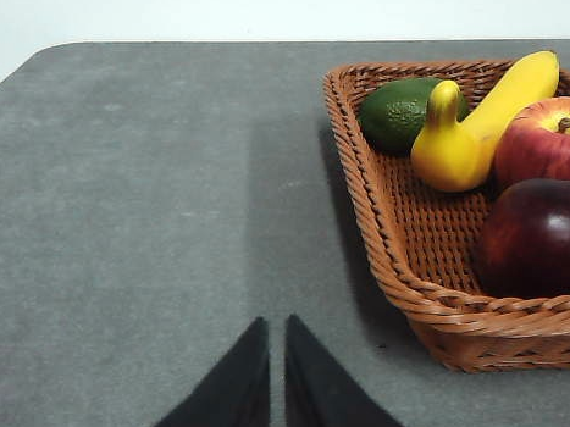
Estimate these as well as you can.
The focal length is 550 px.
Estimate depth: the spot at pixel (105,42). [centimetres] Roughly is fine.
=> 70 cm.
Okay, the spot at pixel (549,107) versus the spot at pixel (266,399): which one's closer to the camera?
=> The spot at pixel (266,399).
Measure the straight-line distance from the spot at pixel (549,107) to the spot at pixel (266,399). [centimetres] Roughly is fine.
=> 30 cm.
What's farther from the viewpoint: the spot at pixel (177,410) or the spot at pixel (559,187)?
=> The spot at pixel (559,187).
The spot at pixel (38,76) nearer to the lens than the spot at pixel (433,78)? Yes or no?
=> No.
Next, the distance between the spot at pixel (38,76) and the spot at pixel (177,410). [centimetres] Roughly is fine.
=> 61 cm.
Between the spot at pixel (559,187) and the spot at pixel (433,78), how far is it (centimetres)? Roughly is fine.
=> 18 cm.
